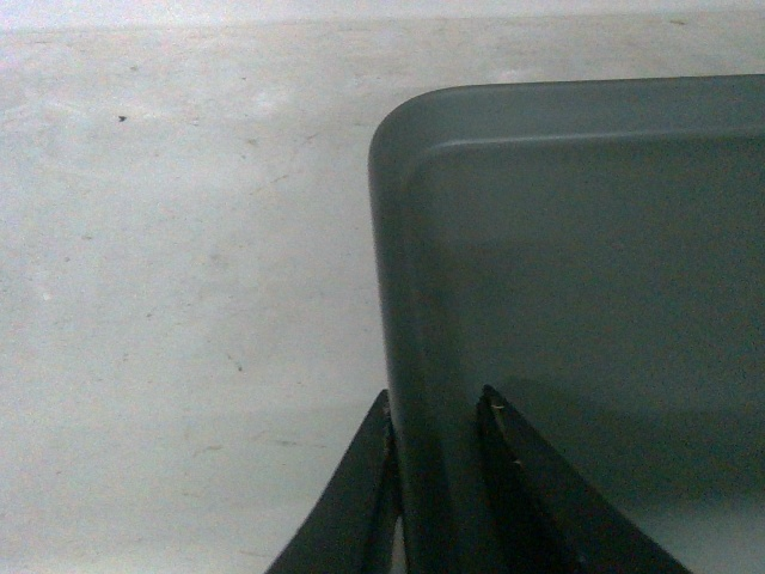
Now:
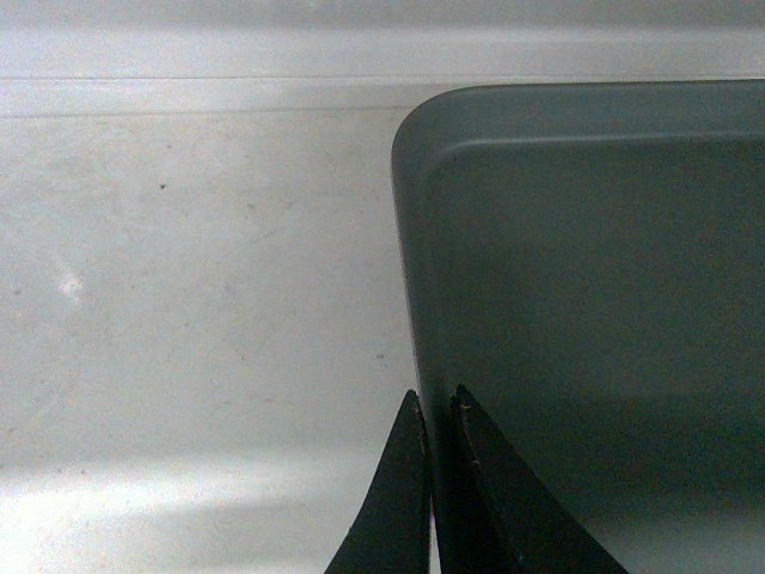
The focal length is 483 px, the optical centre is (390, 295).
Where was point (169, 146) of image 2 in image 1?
[133, 68]
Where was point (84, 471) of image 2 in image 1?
out of view
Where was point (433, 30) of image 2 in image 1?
out of view
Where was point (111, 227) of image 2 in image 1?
[43, 175]
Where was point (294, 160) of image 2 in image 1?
[310, 82]
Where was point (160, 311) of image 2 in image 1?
[110, 295]
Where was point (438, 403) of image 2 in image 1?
on the gripper
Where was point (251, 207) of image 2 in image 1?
[251, 143]
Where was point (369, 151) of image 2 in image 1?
[415, 68]
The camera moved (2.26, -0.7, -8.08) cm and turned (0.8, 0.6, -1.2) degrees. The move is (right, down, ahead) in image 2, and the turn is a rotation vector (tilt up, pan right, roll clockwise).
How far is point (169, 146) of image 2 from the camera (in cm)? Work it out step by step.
Same point in image 1: (133, 68)
Lens distortion: small
Corrected for the turn = (133, 68) rotated by (-0.8, -0.6, 1.2) degrees = (133, 70)
Shift in y = 70 - 146 = -76 px
Pixels from centre = 70 - 295 = -225 px
Depth = (focal length * move down - pixels from centre * move ahead) / shift = (483 * (-0.7) - (-225) * (-8.08)) / (-76) = (-338.1 - 1818) / (-76) = -2156.1 / (-76) = 28.4 cm
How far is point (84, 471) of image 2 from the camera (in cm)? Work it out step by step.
Same point in image 1: out of view, so can't triangulate
Depth by eye: about 17.4 cm
